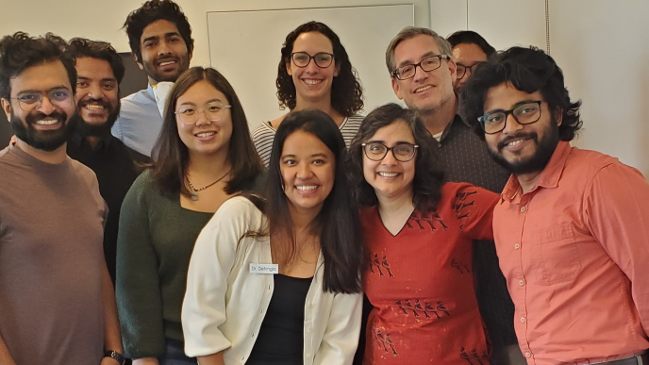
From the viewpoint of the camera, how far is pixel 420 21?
4.82 m

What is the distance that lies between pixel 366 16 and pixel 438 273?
3.51 metres

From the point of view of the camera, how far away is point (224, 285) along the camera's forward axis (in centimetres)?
184

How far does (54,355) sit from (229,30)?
3.49m

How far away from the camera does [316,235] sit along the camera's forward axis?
1.97 m

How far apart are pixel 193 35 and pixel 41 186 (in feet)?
10.3

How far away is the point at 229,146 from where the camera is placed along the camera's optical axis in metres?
2.12

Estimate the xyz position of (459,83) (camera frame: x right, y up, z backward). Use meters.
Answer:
(0.71, 0.52, -2.73)

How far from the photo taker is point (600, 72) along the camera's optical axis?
1958mm

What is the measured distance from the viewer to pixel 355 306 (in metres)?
1.92

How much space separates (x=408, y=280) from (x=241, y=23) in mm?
3582

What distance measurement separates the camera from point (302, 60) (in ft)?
8.60

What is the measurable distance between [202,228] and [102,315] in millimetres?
582

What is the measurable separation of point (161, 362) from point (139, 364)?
86 millimetres

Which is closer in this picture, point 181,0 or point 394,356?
point 394,356

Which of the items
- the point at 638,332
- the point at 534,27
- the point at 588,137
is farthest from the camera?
the point at 534,27

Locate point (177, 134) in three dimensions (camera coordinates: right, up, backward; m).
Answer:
(-0.58, 0.19, -2.05)

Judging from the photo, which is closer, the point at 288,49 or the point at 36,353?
the point at 36,353

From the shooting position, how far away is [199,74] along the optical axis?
2.05 meters

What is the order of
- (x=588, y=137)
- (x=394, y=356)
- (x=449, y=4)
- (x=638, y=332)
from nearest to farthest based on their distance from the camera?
(x=638, y=332) → (x=394, y=356) → (x=588, y=137) → (x=449, y=4)

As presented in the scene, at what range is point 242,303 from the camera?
1857 millimetres

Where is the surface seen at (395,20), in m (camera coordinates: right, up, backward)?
(0.65, 1.49, -4.78)

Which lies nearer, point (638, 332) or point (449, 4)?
point (638, 332)
